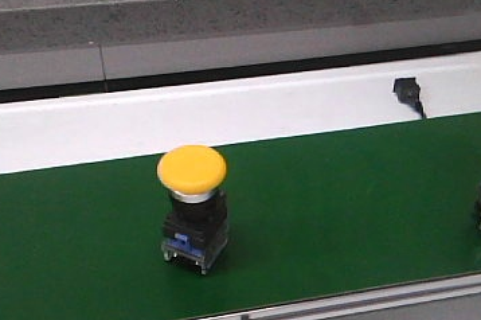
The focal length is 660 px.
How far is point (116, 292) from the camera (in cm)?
39.6
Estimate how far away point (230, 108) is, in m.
0.631
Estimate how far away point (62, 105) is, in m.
0.628
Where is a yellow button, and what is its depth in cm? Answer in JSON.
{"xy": [188, 170], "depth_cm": 34.6}
